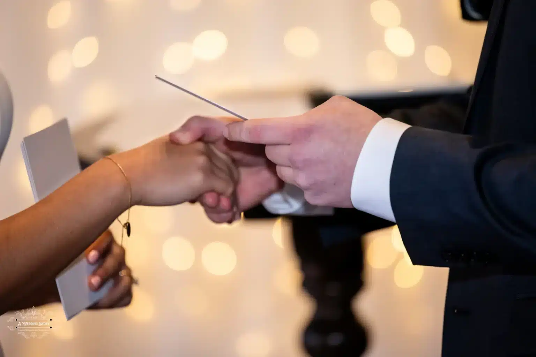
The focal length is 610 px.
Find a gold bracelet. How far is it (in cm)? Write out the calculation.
Pixel: (130, 198)
Endpoints: (115, 160), (121, 246)
Apparent size = √((121 - 115)² + (246 - 160)²) = 86 px
Real size ≈ 9.0 cm
Distance from the camera = focal length · real size / apparent size = 610 · 9.0 / 86 = 63.8 cm
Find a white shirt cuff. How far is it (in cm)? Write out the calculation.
Pixel: (377, 169)
Endpoints: (369, 213), (387, 118)
Apparent size = √((387 - 369)² + (213 - 118)²) = 97 px
Real size ≈ 8.5 cm
Distance from the camera = focal length · real size / apparent size = 610 · 8.5 / 97 = 53.5 cm
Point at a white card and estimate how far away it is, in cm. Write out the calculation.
Pixel: (45, 180)
Endpoints: (44, 130), (82, 310)
Apparent size = √((82 - 44)² + (310 - 130)²) = 184 px
Real size ≈ 17.7 cm
Distance from the camera = focal length · real size / apparent size = 610 · 17.7 / 184 = 58.7 cm
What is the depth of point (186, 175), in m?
0.63
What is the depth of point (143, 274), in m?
0.71
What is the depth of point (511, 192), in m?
0.47
